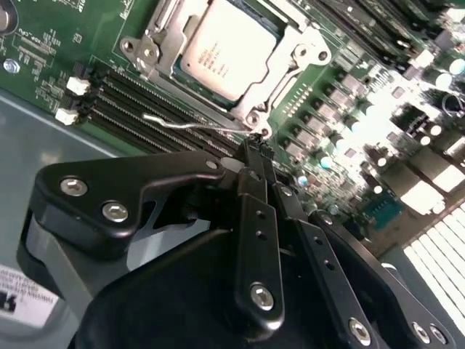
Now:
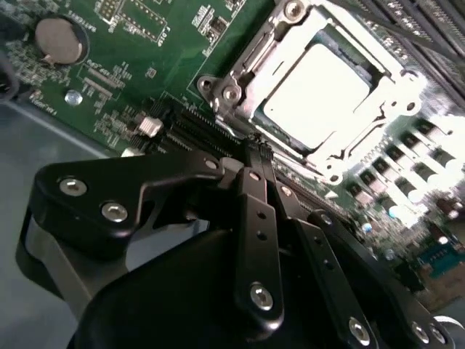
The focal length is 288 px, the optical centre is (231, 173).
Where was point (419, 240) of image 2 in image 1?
[360, 193]
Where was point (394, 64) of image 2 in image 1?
[298, 14]
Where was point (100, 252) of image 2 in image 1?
on the gripper
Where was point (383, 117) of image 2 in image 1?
[297, 67]
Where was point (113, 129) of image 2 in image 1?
[53, 95]
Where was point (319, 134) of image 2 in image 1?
[237, 86]
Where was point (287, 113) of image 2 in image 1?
[203, 67]
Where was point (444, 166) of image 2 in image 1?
[365, 113]
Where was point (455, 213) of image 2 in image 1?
[383, 161]
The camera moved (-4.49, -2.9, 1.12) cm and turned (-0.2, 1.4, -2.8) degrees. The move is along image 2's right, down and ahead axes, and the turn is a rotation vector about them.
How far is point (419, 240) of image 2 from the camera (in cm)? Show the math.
In image 1: (360, 193)
Lens distortion: small
With the camera's turn undone = (360, 193) rotated by (0.2, -1.4, 2.8) degrees = (351, 198)
Disparity in x = 351 - 419 = -68 px
Pixels from centre = 351 - 231 = 120 px
Depth = (focal length * move right - pixels from centre * move ahead) / disparity = (288 * (-4.49) - 120 * 1.12) / (-68) = (-1293.12 - 134.4) / (-68) = -1427.52 / (-68) = 21.0 cm
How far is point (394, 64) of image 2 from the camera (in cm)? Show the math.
In image 1: (298, 14)
Lens distortion: small
With the camera's turn undone = (298, 14) rotated by (0.2, -1.4, 2.8) degrees = (298, 17)
Disparity in x = 298 - 394 = -96 px
Pixels from centre = 298 - 231 = 67 px
Depth = (focal length * move right - pixels from centre * move ahead) / disparity = (288 * (-4.49) - 67 * 1.12) / (-96) = (-1293.12 - 75.04) / (-96) = -1368.16 / (-96) = 14.3 cm
